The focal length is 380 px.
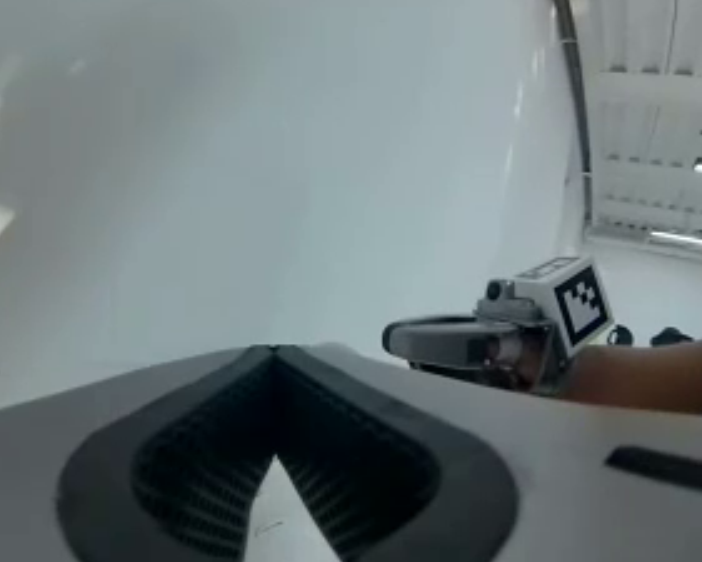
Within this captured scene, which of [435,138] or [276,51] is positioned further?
[435,138]

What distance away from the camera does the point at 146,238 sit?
0.360 metres

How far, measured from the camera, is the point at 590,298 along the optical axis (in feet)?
1.116

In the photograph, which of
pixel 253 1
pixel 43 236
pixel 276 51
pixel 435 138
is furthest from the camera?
pixel 435 138

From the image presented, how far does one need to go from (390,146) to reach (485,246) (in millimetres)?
793

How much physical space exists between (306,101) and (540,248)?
2.400 m

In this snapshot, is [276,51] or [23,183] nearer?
[23,183]

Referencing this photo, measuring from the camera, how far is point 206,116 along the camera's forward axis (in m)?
0.365

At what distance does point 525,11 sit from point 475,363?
1.616m

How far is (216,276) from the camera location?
0.454m

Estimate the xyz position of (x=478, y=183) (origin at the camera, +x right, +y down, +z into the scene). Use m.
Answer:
(0.399, -0.283, 1.134)

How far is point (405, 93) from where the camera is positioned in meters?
0.676

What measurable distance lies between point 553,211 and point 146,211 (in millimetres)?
2872

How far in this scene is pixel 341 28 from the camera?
1.589ft

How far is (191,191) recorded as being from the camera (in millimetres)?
385

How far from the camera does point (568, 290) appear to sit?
33.4 centimetres

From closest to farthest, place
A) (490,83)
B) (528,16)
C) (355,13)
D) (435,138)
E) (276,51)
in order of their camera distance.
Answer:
(276,51), (355,13), (435,138), (490,83), (528,16)

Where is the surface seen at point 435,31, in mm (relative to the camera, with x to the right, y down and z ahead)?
(213, -534, 714)

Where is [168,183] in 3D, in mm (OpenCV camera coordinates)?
(-194, -98, 359)

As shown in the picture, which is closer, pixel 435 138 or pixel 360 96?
pixel 360 96

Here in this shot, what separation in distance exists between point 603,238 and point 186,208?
7.680 meters

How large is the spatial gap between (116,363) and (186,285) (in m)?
0.121

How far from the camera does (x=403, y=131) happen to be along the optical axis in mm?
701
